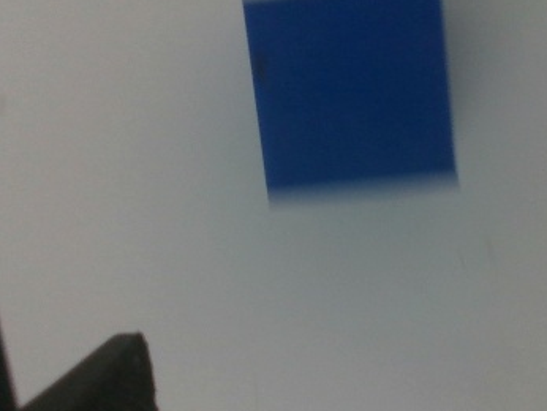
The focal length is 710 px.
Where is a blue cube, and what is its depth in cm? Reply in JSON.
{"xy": [343, 41], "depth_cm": 18.2}
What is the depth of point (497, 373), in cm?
25.2
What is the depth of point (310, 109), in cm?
18.4
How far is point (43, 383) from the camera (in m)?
0.258
